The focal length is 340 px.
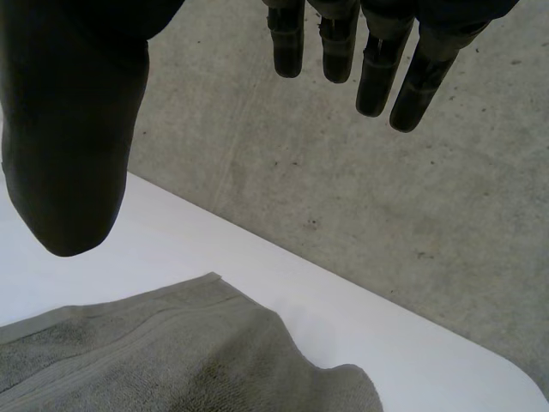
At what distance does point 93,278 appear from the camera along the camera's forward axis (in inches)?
16.40

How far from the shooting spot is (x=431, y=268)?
1.987 feet

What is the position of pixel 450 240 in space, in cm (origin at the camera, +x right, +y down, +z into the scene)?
(31.3, 6.6, 58.7)

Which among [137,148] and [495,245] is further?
[137,148]

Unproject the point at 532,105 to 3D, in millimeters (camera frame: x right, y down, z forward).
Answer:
(399, -150, 512)

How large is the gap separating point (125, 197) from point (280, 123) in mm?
331

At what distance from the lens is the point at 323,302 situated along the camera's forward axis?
562 mm

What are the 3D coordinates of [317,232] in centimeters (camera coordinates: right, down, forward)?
(9.0, 5.7, 66.3)

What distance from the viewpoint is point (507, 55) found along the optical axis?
1.677 feet

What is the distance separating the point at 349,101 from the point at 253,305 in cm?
38.4

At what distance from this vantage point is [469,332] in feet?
1.982

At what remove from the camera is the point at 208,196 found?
0.728 m

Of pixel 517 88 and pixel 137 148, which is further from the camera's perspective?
pixel 137 148

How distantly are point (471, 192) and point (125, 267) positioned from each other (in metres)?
0.553

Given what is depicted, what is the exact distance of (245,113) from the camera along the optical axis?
26.25 inches

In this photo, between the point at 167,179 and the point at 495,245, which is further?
the point at 167,179

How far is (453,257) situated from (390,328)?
0.168 m

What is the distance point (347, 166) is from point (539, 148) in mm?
295

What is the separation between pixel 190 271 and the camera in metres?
0.505

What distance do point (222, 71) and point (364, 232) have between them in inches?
16.37

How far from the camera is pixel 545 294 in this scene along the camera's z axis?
0.554 m
